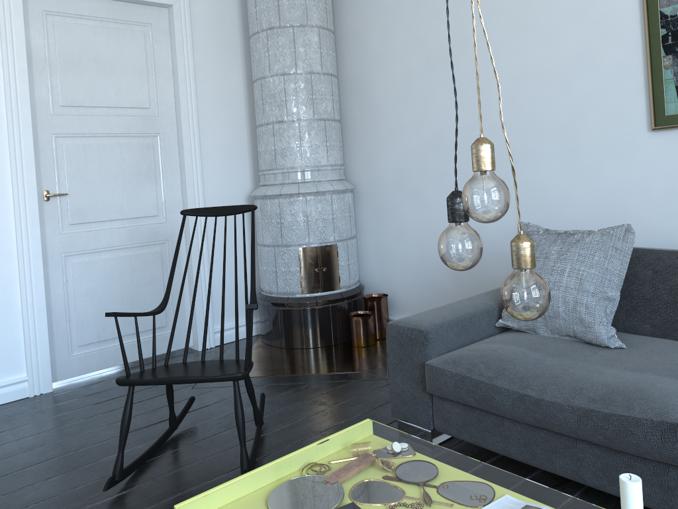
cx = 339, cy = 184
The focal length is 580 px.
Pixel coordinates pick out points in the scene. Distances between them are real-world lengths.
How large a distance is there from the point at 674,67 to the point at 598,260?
0.99 metres

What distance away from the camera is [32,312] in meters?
3.30

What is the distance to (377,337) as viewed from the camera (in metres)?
3.92

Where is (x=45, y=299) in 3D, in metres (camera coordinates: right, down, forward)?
(-1.69, 0.66, 3.35)

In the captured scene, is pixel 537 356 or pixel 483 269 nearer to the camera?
pixel 537 356

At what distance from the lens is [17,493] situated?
2.21 m

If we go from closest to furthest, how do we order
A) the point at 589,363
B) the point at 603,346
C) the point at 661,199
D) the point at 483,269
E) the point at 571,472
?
the point at 571,472
the point at 589,363
the point at 603,346
the point at 661,199
the point at 483,269

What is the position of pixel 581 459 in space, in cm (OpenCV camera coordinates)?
(76, 86, 184)

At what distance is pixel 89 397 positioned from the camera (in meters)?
3.21

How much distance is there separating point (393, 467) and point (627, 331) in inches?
359

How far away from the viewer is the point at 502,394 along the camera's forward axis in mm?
2010

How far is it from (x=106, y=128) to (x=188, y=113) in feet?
1.78

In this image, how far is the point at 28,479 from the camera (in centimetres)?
231

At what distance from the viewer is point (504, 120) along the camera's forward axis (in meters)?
3.29

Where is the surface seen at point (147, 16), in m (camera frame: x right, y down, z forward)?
(-1.28, -1.12, 3.90)

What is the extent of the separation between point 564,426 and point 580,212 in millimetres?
1410

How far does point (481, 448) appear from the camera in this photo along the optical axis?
230 centimetres

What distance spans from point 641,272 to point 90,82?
322 centimetres

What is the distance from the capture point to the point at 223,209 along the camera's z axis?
2.95 metres

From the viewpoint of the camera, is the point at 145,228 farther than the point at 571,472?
Yes

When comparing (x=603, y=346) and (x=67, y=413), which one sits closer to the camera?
(x=603, y=346)

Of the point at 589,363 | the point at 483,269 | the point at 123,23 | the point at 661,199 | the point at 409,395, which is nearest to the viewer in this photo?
the point at 589,363

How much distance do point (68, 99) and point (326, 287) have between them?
200cm
